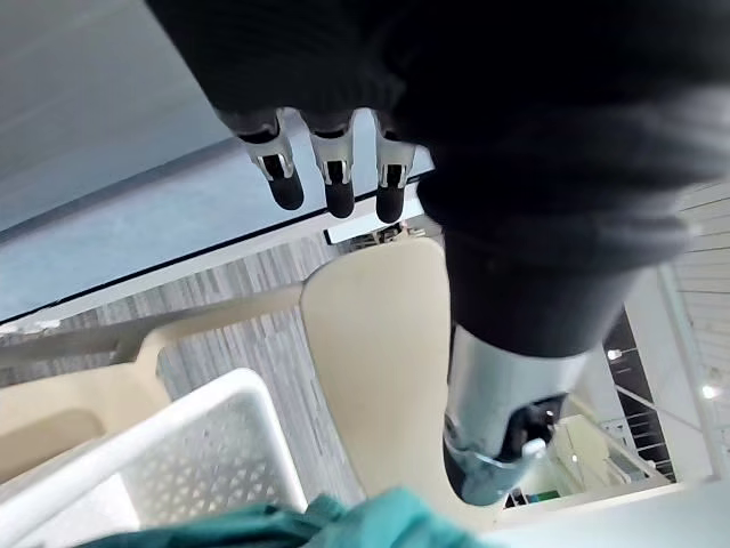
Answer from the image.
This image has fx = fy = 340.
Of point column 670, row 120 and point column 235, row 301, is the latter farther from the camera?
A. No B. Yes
B
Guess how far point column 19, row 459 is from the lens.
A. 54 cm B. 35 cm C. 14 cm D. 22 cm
D
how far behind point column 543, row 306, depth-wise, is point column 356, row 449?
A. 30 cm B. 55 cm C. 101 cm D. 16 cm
A
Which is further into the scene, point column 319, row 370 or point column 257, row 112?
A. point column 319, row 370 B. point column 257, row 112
A
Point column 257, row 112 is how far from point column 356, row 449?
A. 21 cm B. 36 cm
B
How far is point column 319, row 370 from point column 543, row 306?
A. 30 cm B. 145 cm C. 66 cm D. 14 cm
A
